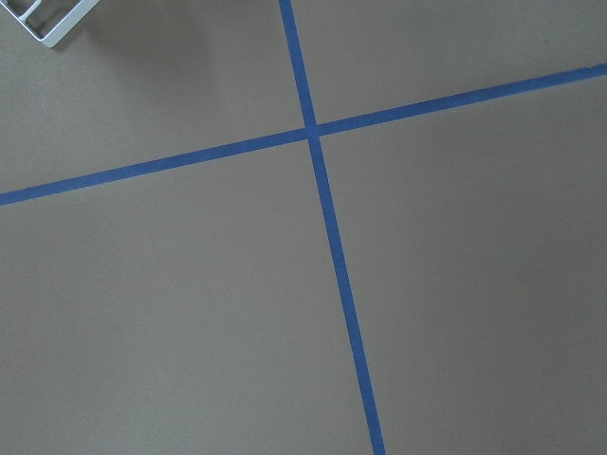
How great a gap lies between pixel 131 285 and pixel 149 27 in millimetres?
217

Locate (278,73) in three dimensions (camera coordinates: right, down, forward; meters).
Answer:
(-0.021, -0.130, 0.364)

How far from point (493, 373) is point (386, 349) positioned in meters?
0.090

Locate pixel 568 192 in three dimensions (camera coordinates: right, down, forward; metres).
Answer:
(0.215, -0.030, 0.358)

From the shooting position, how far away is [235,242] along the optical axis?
0.368 metres

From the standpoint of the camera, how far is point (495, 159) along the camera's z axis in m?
0.359

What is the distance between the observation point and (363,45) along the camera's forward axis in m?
0.362

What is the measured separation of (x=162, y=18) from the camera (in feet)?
1.204

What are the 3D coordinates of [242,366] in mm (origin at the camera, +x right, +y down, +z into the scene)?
(-52, 114, 369)

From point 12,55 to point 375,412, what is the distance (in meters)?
0.428

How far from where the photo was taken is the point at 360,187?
0.364 m

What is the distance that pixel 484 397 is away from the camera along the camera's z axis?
1.190 ft

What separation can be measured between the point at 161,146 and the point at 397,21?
220mm

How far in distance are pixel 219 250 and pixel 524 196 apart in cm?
25.4

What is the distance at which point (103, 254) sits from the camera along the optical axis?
1.219ft

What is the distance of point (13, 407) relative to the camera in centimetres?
37.6

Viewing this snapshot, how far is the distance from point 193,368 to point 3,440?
0.179m

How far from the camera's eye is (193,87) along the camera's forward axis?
1.204 ft
